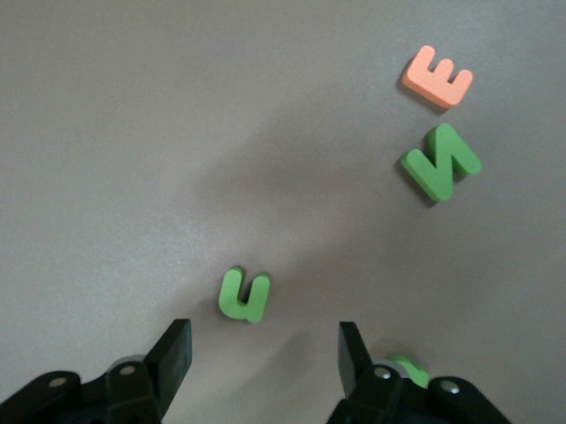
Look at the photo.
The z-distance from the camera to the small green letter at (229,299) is 18 centimetres.
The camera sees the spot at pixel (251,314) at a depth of 18 centimetres.
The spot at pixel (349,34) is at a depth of 18 centimetres.
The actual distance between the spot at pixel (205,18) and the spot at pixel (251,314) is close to 16 centimetres.
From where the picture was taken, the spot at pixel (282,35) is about 18 centimetres away.
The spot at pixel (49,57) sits 17 centimetres from the camera.
